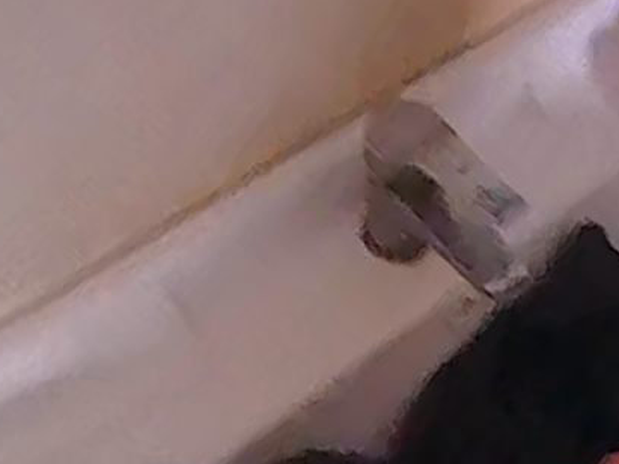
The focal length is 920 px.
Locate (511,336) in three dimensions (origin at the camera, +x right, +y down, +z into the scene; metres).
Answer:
(0.140, 0.072, 0.624)

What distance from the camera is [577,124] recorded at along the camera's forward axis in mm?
672

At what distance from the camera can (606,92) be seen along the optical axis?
67.1 centimetres

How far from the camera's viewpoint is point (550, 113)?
2.218 ft

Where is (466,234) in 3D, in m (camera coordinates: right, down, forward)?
(0.093, 0.001, 0.532)

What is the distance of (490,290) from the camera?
519 millimetres

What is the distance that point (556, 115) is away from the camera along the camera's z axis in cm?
67.5

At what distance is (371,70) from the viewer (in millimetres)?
656

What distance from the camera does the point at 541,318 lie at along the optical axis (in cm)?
62.2

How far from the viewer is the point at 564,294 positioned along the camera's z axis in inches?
24.32

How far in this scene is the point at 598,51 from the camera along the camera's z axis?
695mm
